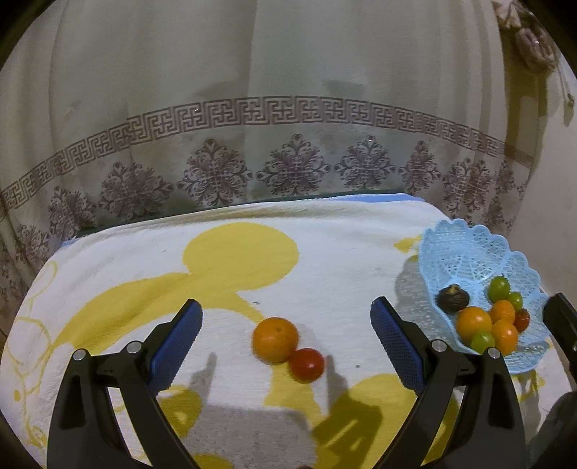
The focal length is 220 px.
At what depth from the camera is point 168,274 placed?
23.8cm

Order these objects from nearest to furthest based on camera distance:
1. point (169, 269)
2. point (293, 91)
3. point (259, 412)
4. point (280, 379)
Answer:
point (259, 412) < point (280, 379) < point (169, 269) < point (293, 91)

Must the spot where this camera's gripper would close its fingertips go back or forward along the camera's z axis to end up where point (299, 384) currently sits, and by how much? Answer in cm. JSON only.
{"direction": "forward", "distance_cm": 2.2}

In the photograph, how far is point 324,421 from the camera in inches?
4.90

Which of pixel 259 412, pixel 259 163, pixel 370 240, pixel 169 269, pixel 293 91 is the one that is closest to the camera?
pixel 259 412

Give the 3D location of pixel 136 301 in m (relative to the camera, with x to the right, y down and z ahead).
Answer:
(-0.169, 0.071, 0.200)

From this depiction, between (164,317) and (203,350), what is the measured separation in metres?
0.058

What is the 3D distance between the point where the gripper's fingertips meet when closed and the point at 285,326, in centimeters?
5.3

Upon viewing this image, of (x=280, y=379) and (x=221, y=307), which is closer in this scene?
(x=280, y=379)

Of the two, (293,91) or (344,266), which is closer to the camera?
(344,266)

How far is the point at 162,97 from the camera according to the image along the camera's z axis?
25.7cm

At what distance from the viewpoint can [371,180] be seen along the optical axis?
453 millimetres

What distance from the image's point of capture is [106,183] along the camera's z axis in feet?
1.036

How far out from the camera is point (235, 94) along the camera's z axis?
300 mm

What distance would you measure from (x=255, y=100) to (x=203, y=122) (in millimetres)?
92

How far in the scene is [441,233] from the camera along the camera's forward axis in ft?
0.742

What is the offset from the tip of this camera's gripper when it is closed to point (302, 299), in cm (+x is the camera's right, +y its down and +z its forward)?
(1.7, 2.8, 9.0)

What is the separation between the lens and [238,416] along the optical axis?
12.7 cm

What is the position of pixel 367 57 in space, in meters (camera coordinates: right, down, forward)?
(0.148, -0.330, 0.286)

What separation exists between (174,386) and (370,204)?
1.182ft

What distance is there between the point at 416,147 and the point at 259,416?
1.797 feet

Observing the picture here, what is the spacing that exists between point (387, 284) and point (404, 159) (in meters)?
0.339

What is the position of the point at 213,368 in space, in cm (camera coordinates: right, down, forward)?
(-6.3, 11.2, 15.9)

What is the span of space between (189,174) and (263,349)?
32.5 cm

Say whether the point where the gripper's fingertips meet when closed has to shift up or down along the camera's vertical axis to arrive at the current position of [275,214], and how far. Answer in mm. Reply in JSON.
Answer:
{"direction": "up", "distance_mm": 72}

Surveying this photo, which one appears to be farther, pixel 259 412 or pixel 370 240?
pixel 370 240

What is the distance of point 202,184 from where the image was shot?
38.4 centimetres
